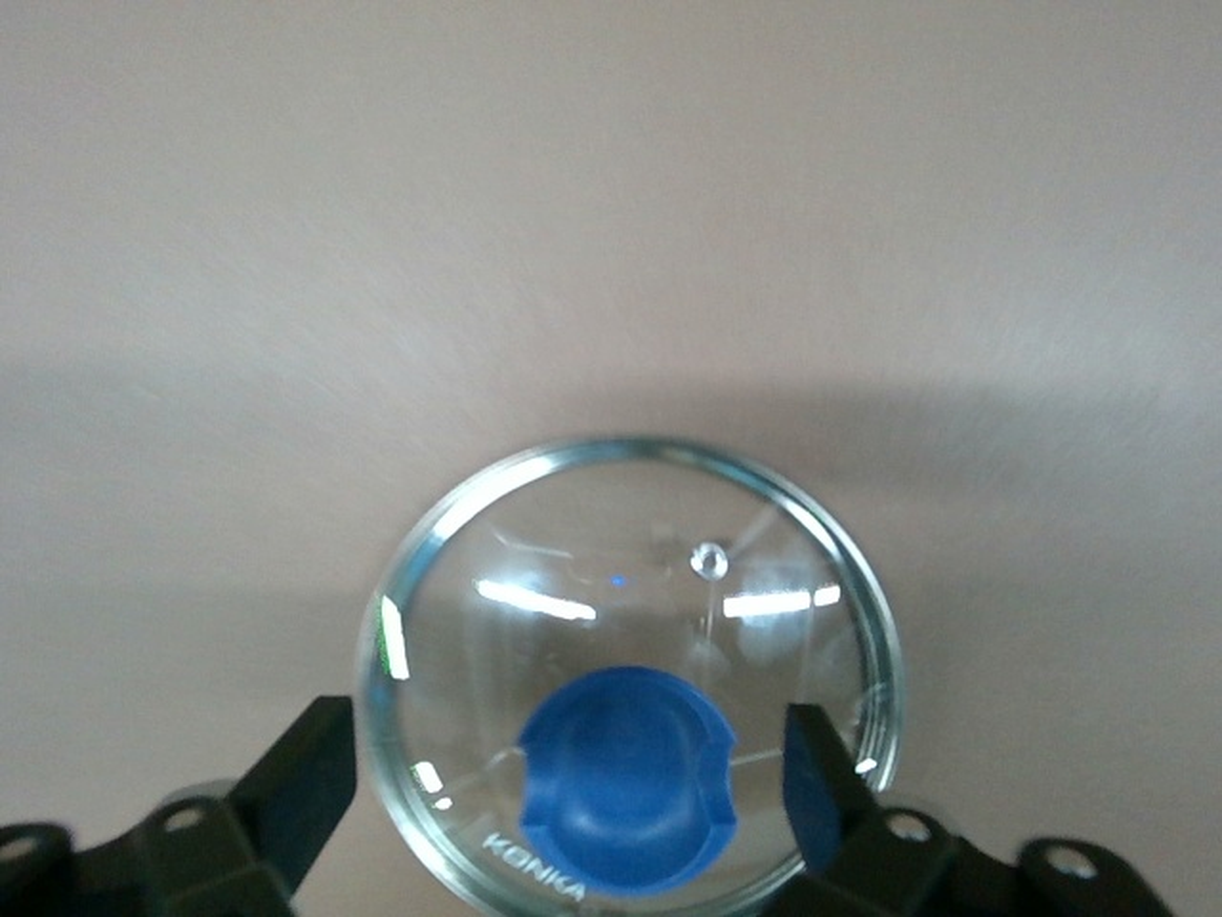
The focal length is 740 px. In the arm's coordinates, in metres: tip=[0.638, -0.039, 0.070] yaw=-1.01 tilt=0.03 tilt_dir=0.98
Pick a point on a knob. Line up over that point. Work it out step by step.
Knob: pixel (629, 776)
Going straight down, the gripper lands at: (575, 715)
Error right in the image ≈ 0.013 m
Error up in the image ≈ -0.015 m
Image right, in the arm's axes = (cos(yaw), sin(yaw)) = (cos(-1.01), sin(-1.01)) = (0.532, -0.847)
Image up, in the arm's axes = (-sin(yaw), cos(yaw)) = (0.847, 0.532)
Move = error right × image right + error up × image up = 0.013 × (0.532, -0.847) + (-0.015) × (0.847, 0.532) = (-0.006, -0.019) m
New position = tip + move = (0.638, -0.039) + (-0.006, -0.019) = (0.632, -0.058) m
Distance to move = √((-0.006)² + (-0.019)²) = 0.01992 m
Lined up before moving (within 0.02 m)? 0.01992 < 0.02, so yes
